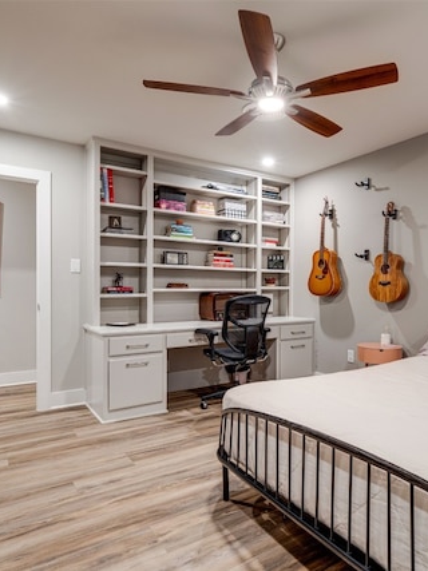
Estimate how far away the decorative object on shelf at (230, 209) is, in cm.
445.7
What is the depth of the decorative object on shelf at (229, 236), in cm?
445.3
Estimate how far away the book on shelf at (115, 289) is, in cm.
378.0
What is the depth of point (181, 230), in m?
4.145
